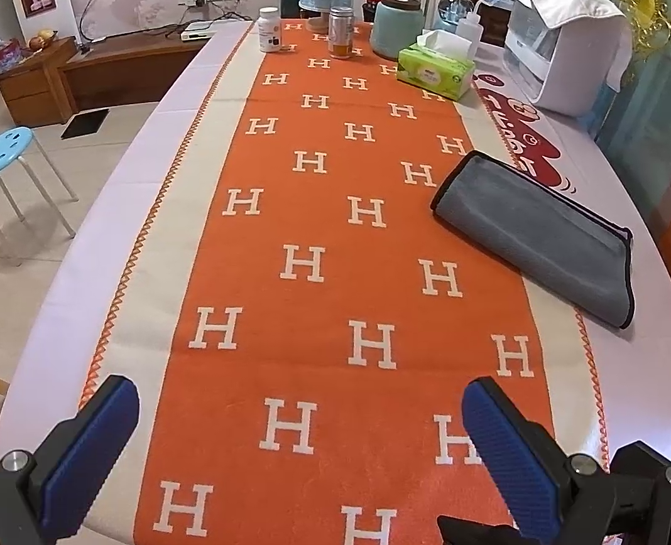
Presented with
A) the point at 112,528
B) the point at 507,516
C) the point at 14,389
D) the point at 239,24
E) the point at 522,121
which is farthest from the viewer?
the point at 239,24

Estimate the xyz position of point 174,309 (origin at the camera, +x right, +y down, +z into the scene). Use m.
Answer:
(-0.159, 0.038, 0.360)

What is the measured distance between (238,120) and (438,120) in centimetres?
33.0

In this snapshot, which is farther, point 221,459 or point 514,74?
point 514,74

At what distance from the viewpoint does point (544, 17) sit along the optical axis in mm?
520

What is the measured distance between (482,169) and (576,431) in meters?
0.364

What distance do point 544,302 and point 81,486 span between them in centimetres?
44.6

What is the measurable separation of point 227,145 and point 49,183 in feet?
5.403

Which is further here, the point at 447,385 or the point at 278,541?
the point at 447,385

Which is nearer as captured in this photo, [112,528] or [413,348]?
[112,528]

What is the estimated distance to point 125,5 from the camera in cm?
173.4

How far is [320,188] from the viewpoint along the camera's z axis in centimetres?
47.6

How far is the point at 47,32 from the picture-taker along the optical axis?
1.580 m

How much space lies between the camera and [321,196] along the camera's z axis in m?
0.468

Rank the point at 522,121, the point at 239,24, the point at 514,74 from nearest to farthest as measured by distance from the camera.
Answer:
the point at 522,121 → the point at 514,74 → the point at 239,24

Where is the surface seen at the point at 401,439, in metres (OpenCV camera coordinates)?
(0.058, 0.140, 0.304)

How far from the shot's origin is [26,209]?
56.07 inches

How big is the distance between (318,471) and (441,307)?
201mm

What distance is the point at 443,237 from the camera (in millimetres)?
443

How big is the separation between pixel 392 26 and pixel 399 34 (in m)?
0.022

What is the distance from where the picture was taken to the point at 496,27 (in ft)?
4.773

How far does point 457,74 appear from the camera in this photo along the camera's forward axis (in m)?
0.610

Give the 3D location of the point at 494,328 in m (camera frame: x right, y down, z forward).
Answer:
(0.165, 0.057, 0.373)
